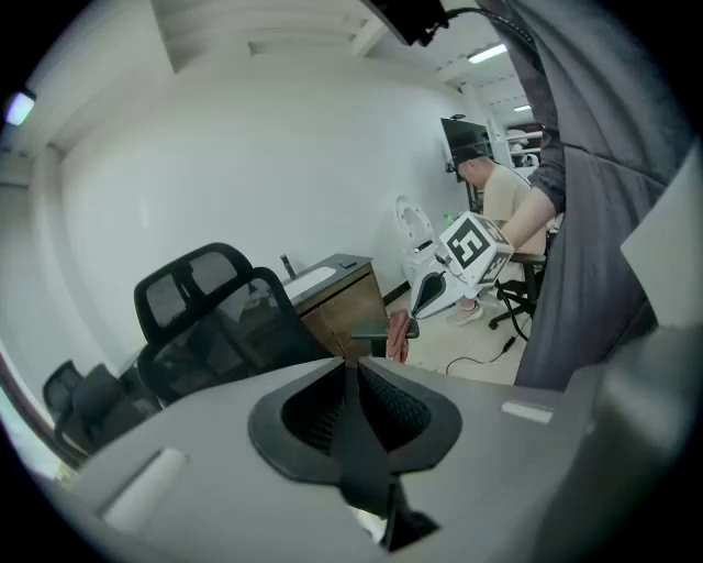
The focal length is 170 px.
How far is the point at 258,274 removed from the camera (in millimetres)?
563

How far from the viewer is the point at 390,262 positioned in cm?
152.9

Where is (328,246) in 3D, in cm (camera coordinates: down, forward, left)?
(-24.8, 129.4, 17.7)

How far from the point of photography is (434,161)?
1456mm

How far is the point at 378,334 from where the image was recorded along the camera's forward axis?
0.538 meters

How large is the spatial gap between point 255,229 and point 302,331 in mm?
862

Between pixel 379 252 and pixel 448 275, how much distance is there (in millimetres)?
1241

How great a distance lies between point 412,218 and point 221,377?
1.610 meters

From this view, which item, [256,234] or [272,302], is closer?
[272,302]

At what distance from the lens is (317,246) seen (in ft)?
4.146

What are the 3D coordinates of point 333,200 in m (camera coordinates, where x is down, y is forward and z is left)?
(-0.605, 1.222, 0.139)

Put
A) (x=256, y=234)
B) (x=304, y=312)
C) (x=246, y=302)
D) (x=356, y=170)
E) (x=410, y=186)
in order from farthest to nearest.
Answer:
(x=410, y=186), (x=356, y=170), (x=256, y=234), (x=304, y=312), (x=246, y=302)

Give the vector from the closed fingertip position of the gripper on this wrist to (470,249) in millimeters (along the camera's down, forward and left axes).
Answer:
(-91, 76, -146)

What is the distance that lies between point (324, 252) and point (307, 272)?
225 millimetres

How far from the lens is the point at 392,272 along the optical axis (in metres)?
1.566

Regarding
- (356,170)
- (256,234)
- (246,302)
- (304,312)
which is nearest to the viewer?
(246,302)

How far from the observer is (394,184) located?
1.362 meters

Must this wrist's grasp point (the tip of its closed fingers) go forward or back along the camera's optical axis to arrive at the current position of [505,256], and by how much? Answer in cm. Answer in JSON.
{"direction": "forward", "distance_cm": 6.2}

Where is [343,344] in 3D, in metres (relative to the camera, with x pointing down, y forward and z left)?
(0.418, 0.996, 0.050)

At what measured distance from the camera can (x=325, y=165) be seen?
3.738 ft

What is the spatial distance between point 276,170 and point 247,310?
104.4 centimetres

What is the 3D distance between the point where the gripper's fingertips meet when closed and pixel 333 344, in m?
0.927

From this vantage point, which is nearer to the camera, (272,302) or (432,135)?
(272,302)

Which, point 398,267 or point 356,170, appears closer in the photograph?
point 356,170

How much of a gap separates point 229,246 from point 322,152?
111.0cm

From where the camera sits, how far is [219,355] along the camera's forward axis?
1.245ft

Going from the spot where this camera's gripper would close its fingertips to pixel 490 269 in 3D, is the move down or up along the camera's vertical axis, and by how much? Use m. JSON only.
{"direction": "up", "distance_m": 0.064}
